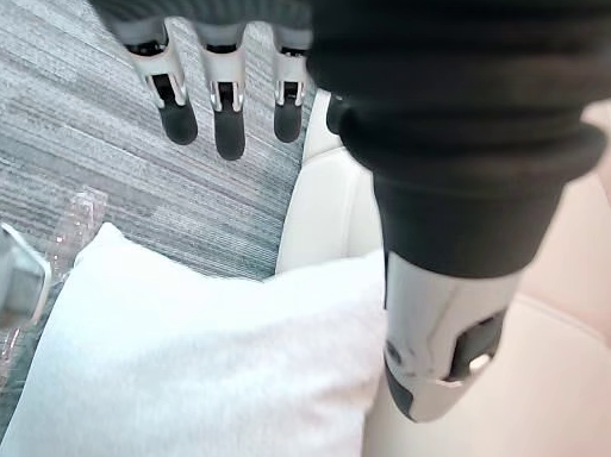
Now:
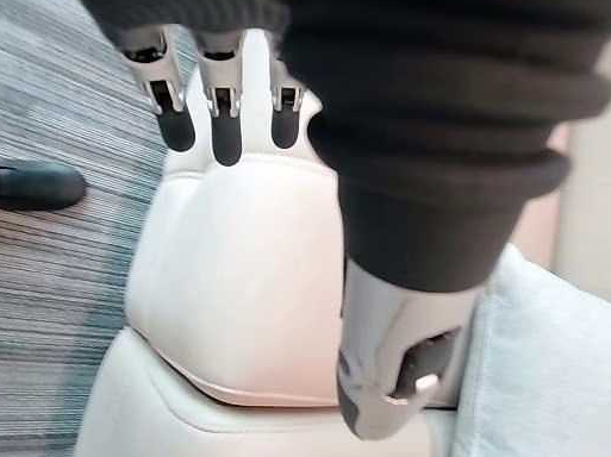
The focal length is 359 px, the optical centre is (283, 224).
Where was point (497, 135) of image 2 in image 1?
on the gripper
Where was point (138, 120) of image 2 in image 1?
[243, 215]
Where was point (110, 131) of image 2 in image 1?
[219, 228]
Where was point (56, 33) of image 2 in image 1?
hidden
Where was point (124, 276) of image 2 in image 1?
hidden
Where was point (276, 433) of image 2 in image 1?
out of view
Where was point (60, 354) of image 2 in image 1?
out of view
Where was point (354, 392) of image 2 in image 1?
on the gripper
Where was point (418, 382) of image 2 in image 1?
on the gripper
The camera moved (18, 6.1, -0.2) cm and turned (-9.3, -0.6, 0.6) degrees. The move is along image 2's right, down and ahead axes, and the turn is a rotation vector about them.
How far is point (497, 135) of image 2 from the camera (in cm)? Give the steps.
Match in image 1: it moves with the camera, so can't triangulate
Depth ≈ 4.8 cm
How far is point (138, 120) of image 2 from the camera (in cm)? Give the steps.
Match in image 1: (243, 215)
Lens distortion: small
Corrected for the turn = (243, 215) rotated by (9.3, 0.6, -0.6) degrees = (246, 156)
Disparity in x = 246 - 138 = 108 px
Pixels from centre = 246 - 283 = -37 px
Depth = (focal length * move right - pixels from centre * move ahead) / disparity = (359 * 18 - (-37) * (-0.2)) / 108 = (6462 - 7.4) / 108 = 6454.6 / 108 = 59.8 cm
